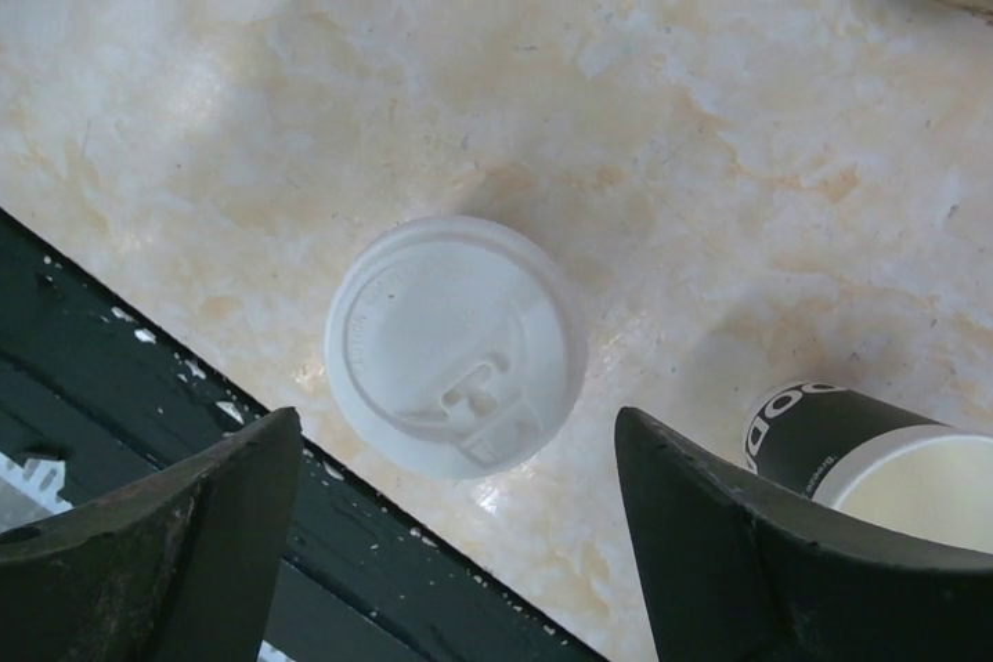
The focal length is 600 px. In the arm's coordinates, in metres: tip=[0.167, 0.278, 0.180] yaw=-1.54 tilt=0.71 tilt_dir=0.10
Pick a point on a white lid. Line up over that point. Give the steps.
White lid: pixel (455, 343)
Spot straight below the gripper: (469, 375)
Gap right in the image ≈ -0.005 m
Gap up in the image ≈ 0.010 m
Image right, in the arm's axes = (cos(yaw), sin(yaw)) = (cos(-1.54), sin(-1.54)) = (0.031, -1.000)
Image up, in the arm's axes = (-sin(yaw), cos(yaw)) = (1.000, 0.031)
Move = gap right × image right + gap up × image up = -0.005 × (0.031, -1.000) + 0.010 × (1.000, 0.031) = (0.010, 0.005) m
Target = tip + move = (0.167, 0.278) + (0.010, 0.005) = (0.177, 0.283) m
Distance to move = √(0.010² + 0.005²) = 0.011 m
Lined up before the move (within 0.02 m)? 0.011 < 0.02, so yes
